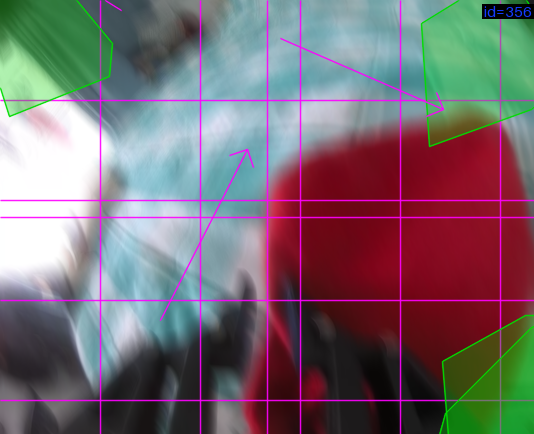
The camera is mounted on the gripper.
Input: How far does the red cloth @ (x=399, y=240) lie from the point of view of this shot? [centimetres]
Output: Roughly 11.2 centimetres
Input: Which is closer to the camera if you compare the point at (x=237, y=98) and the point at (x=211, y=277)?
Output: The point at (x=211, y=277)
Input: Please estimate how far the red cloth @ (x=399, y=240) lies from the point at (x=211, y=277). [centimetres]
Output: Roughly 16.3 centimetres
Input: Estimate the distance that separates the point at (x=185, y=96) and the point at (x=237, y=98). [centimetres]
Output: Roughly 28.4 centimetres
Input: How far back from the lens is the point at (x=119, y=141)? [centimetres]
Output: Roughly 69.2 centimetres
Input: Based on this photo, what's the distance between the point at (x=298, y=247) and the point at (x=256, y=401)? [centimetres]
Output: Roughly 10.4 centimetres
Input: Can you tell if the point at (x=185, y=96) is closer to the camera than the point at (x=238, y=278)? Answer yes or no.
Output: No
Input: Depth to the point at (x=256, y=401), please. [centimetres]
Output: Roughly 10.2 centimetres
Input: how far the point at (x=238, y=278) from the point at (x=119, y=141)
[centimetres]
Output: Roughly 83.7 centimetres
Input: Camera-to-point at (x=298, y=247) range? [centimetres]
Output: Roughly 13.0 centimetres
